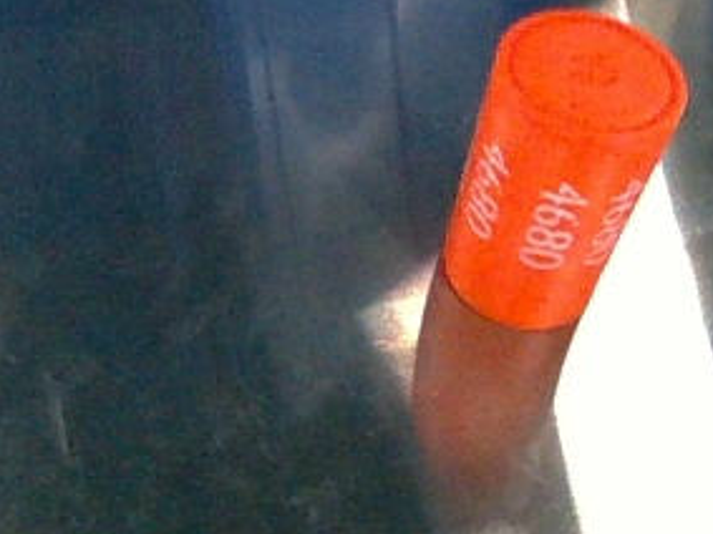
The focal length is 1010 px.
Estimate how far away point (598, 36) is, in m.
0.256
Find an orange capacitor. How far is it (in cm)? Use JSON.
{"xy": [583, 112], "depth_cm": 23.9}
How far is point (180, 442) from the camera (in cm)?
26.0
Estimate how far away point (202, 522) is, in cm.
24.5
